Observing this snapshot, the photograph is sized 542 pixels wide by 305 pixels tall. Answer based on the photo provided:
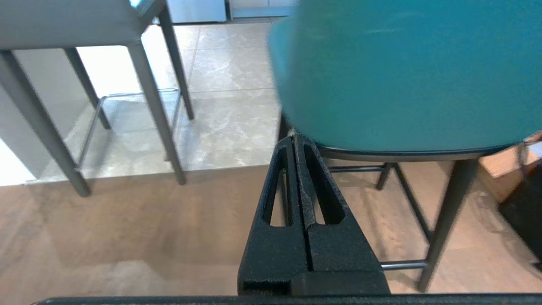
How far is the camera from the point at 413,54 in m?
0.251

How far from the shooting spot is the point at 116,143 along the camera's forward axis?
1.200 meters

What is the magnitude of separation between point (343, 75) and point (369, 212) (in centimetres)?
78.1

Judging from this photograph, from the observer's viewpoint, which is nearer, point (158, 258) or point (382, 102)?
point (382, 102)

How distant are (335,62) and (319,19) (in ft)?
0.148

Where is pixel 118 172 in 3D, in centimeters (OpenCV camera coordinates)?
(-61.2, 7.8, 107.6)

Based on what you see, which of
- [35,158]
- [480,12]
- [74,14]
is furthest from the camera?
[35,158]

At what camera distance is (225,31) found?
221.8cm

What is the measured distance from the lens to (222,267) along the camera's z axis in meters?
0.819

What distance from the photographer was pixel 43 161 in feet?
3.555

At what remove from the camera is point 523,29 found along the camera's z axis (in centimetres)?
23.1

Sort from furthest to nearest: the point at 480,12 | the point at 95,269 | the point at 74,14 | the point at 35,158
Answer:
the point at 35,158
the point at 95,269
the point at 74,14
the point at 480,12

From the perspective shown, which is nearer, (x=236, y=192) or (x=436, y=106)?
(x=436, y=106)

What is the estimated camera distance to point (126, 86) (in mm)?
1573

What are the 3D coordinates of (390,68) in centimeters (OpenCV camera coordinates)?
(11.5, -8.2, 26.5)

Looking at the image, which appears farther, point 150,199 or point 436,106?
point 150,199

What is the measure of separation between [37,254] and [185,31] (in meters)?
1.872

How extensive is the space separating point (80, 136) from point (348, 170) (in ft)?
3.902

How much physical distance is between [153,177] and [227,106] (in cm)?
54.7

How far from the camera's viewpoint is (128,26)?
0.654 m

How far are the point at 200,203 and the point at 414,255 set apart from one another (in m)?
0.731

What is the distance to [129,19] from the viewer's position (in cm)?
64.7

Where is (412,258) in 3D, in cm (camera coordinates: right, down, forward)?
(43.2, 32.8, 83.9)
